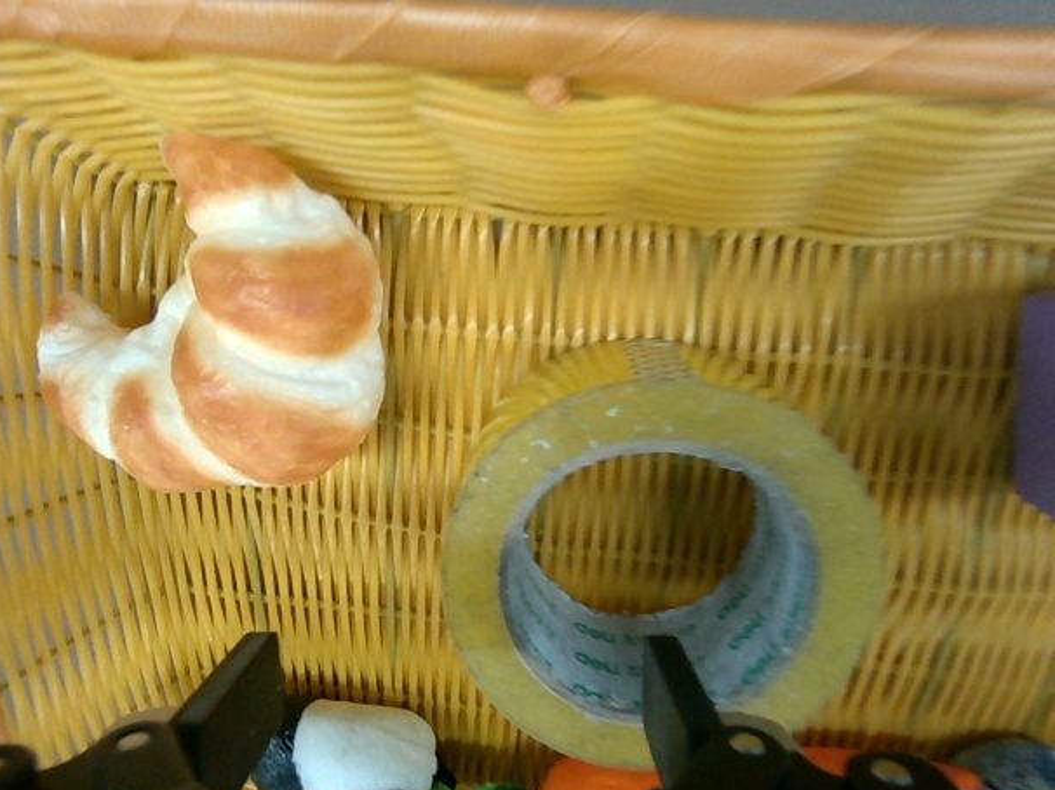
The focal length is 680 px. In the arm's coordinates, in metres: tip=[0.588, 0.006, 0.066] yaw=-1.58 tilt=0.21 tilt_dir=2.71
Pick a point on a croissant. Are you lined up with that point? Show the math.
Croissant: at (239, 366)
Where the gripper would land: (470, 640)
Offset right in the picture ≈ -0.053 m
Offset up in the picture ≈ 0.076 m
Picture right, in the arm's axes = (cos(yaw), sin(yaw)) = (cos(-1.58), sin(-1.58)) = (-0.009, -1.000)
Picture up, in the arm's axes = (-sin(yaw), cos(yaw)) = (1.000, -0.009)
Move = offset right * picture right + offset up * picture up = -0.053 * (-0.009, -1.000) + 0.076 * (1.000, -0.009) = (0.076, 0.052) m
New position = tip + move = (0.588, 0.006) + (0.076, 0.052) = (0.664, 0.058) m
Length of the move = sqrt(0.076^2 + 0.052^2) = 0.092 m
Lined up (within 0.02 m)? 0.092 >= 0.02, so no
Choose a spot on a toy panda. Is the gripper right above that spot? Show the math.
Toy panda: at (359, 756)
Where the gripper would land: (470, 640)
Offset right in the picture ≈ -0.041 m
Offset up in the picture ≈ -0.058 m
Picture right, in the arm's axes = (cos(yaw), sin(yaw)) = (cos(-1.58), sin(-1.58)) = (-0.009, -1.000)
Picture up, in the arm's axes = (-sin(yaw), cos(yaw)) = (1.000, -0.009)
Move = offset right * picture right + offset up * picture up = -0.041 * (-0.009, -1.000) + (-0.058) * (1.000, -0.009) = (-0.058, 0.042) m
New position = tip + move = (0.588, 0.006) + (-0.058, 0.042) = (0.530, 0.048) m
Length of the move = sqrt((-0.058)^2 + 0.042^2) = 0.072 m
Lined up (within 0.02 m)? 0.072 >= 0.02, so no
